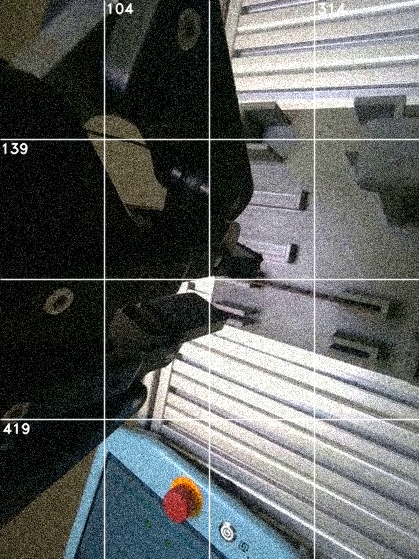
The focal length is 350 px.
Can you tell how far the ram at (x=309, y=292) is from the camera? 29.7 cm
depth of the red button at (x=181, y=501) 31.6 cm
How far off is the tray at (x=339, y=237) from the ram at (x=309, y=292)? 5.3 cm
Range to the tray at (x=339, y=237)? 28.5 cm
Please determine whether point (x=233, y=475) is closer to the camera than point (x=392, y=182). no
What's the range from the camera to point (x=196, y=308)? 14.5 cm
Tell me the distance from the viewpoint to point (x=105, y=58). 6.2 cm
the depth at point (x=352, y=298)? 26.8 cm
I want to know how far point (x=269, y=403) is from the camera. 32.6 cm
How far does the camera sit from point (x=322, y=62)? 29.8 cm
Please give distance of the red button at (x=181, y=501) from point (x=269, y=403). 12.1 cm
